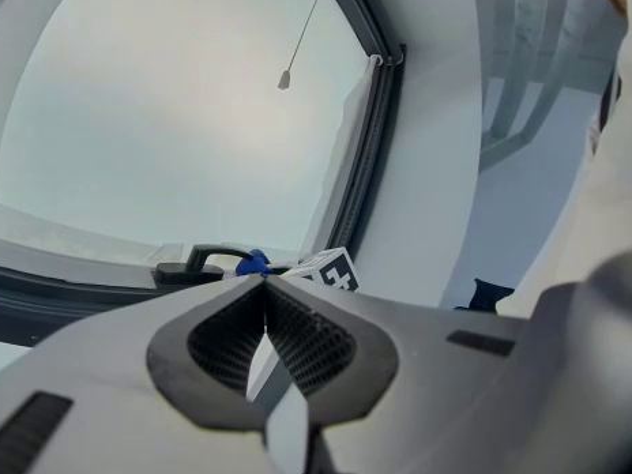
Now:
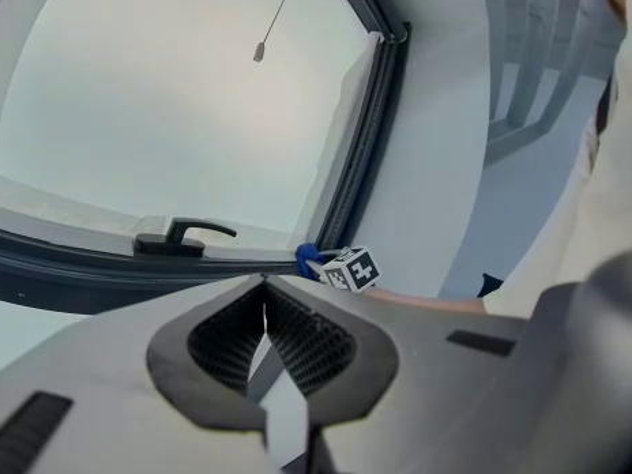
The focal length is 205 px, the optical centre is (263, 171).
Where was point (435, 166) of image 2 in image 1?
[432, 183]
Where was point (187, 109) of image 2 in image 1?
[206, 134]
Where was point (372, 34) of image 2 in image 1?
[372, 57]
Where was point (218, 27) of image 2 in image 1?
[237, 51]
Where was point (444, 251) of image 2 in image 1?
[444, 262]
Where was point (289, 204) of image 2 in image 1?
[297, 224]
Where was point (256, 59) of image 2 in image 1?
[281, 87]
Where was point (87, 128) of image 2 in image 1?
[103, 154]
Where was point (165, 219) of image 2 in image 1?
[184, 247]
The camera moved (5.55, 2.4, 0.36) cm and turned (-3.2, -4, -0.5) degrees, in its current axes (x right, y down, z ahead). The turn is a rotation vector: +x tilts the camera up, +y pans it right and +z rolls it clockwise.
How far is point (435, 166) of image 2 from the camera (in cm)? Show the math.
In image 1: (432, 183)
Lens distortion: too large to triangulate
Depth ≈ 42.5 cm
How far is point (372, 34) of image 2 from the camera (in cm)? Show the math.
In image 1: (372, 57)
Lens distortion: too large to triangulate
Depth ≈ 52.1 cm
